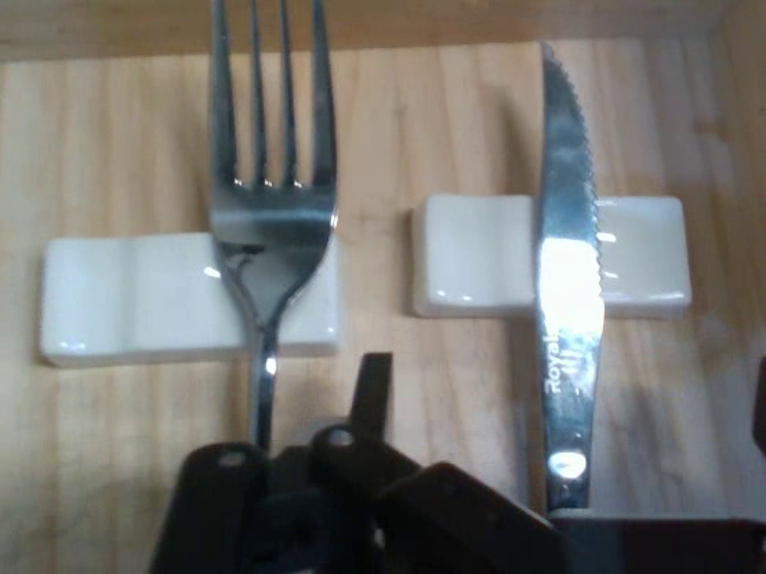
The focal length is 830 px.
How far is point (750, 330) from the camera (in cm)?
23.5
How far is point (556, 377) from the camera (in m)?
0.218
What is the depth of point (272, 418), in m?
0.217
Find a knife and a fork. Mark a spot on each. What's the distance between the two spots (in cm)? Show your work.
Knife: pixel (572, 257), depth ≈ 21.9 cm
Fork: pixel (269, 188), depth ≈ 21.0 cm
Offset in the image plane ≈ 8.0 cm
Depth offset = 21.9 − 21.0 = 0.9 cm
Total distance = √(offset in the image plane² + depth offset²) = √(8.0² + 0.9²) = 8.1 cm
